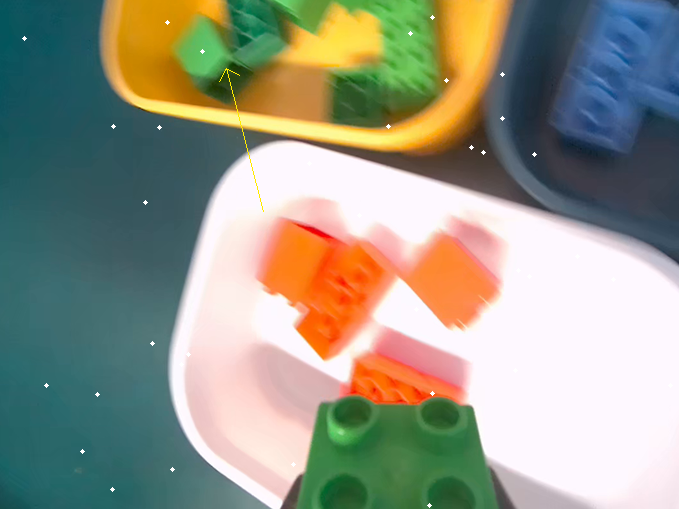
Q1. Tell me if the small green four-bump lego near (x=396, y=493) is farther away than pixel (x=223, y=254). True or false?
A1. false

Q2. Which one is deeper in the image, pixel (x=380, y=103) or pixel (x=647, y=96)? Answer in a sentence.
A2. Pixel (x=380, y=103) is further away.

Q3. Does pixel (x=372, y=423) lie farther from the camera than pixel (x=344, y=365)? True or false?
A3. false

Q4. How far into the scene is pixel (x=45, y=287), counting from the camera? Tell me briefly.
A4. About 41.4 cm.

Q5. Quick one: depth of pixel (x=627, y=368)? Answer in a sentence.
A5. That's 20.3 cm.

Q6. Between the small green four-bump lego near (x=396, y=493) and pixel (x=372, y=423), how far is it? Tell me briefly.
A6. approx 1.2 cm

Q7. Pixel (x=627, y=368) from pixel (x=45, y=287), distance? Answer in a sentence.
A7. I get 45.3 cm.

